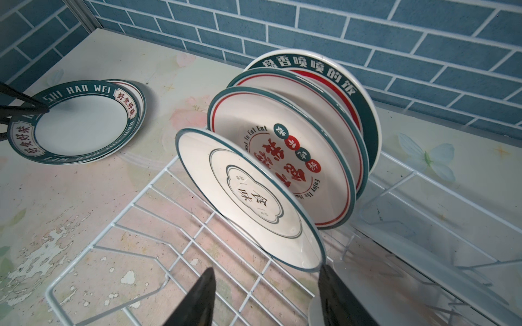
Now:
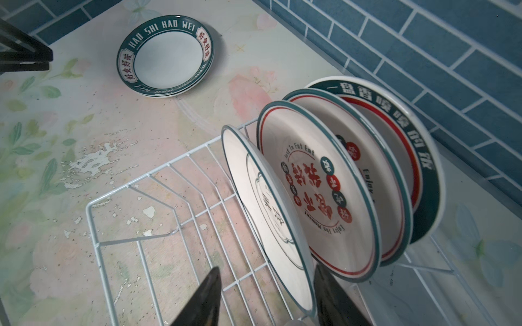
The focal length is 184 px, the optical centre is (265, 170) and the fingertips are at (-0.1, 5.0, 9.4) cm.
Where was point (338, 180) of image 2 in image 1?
[295, 137]
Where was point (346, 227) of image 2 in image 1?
[320, 177]
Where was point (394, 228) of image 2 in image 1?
[354, 156]
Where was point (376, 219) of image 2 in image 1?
[339, 150]
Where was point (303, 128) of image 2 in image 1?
[250, 110]
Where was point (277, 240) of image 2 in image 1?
[269, 229]
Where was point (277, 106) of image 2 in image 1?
[222, 97]
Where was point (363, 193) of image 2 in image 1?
[320, 130]
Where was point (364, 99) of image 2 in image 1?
[299, 67]
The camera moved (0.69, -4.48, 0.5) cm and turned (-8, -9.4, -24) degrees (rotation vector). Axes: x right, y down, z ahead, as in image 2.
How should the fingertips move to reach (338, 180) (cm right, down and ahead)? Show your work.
In image 1: (295, 137)
Lens distortion: small
Corrected for the turn = (295, 137) rotated by (8, 9.4, 24) degrees = (345, 131)
Shift in y = 131 − 180 = -49 px
Pixels from centre = 131 − 170 = -39 px
Depth = (focal length × move down − pixels from centre × move ahead) / shift = (184 × (-4.48) − (-39) × 0.5) / (-49) = (-824.32 − (-19.5)) / (-49) = -804.82 / (-49) = 16.4 cm
Right of the camera = (x − centre x) × depth / focal length = (338 − 265) × 16.4 / 184 = 6.5 cm
Down from the camera = (y − centre y) × depth / focal length = (180 − 170) × 16.4 / 184 = 0.9 cm
From the fingertips = (right, down, depth) − fingertips = (6.5, 0.9, 16.4) − (-0.1, 5.0, 9.4) = (6.6, -4.1, 7.0) cm
Between the fingers? no
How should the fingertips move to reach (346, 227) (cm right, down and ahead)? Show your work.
In image 1: (320, 177)
Lens distortion: small, but non-square pixels can throw off triangulation
Depth by eye ≈ 18.7 cm
Right of the camera ≈ 8.2 cm
Down from the camera ≈ 5.4 cm
From the fingertips = (right, down, depth) − fingertips = (8.2, 5.4, 18.7) − (-0.1, 5.0, 9.4) = (8.3, 0.4, 9.3) cm
Between the fingers? no
